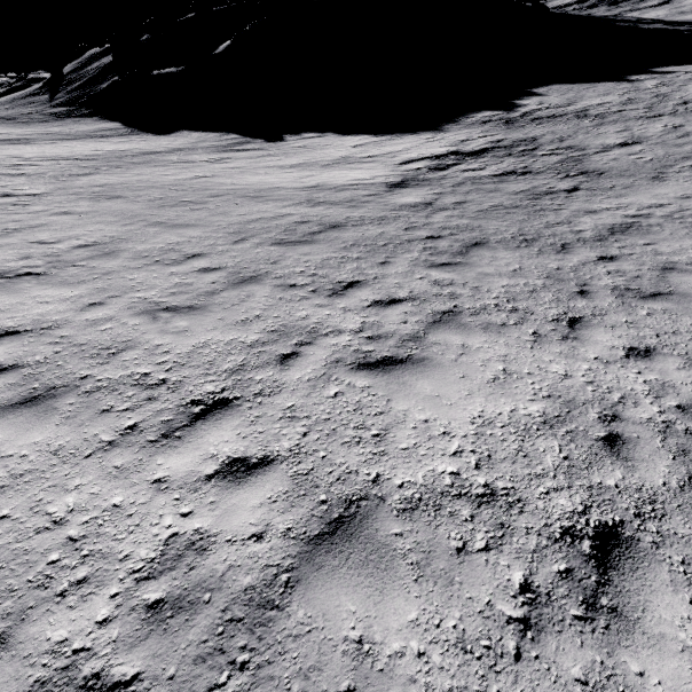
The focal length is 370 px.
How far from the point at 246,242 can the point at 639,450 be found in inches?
362

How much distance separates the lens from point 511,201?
1306cm

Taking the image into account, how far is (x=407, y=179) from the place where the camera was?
1659 centimetres

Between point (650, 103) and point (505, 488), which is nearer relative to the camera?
point (505, 488)

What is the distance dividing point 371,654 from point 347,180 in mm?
17314

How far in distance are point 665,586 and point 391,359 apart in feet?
11.7

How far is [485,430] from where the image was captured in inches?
162

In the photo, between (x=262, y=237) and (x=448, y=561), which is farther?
(x=262, y=237)

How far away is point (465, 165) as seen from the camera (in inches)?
715

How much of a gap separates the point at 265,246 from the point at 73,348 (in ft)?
16.9

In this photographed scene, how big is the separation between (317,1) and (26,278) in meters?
80.1

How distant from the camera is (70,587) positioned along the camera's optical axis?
273 centimetres

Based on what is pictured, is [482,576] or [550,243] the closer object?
[482,576]

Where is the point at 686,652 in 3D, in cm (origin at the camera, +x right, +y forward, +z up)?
(234, 245, -210)

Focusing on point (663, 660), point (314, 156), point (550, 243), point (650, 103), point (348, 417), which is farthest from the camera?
point (650, 103)

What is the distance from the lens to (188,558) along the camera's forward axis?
9.54 feet

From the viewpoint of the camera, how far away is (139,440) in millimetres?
3974

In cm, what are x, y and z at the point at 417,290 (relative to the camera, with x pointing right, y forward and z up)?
(145, 734, 111)

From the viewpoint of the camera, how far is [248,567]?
2.86 metres

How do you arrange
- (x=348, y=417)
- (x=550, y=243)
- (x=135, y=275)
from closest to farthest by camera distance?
(x=348, y=417)
(x=135, y=275)
(x=550, y=243)

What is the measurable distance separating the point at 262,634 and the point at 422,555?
130 cm

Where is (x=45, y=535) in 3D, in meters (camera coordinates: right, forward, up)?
(-2.48, 3.07, -1.57)

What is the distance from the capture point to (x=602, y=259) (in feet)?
28.0
